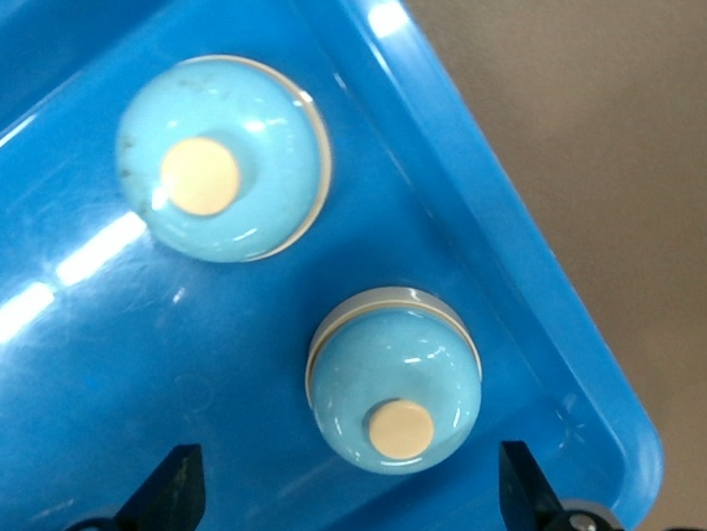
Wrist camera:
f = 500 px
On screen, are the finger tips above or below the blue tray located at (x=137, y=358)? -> below
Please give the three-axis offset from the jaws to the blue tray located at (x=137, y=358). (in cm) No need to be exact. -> left 8, up 2, forward 3
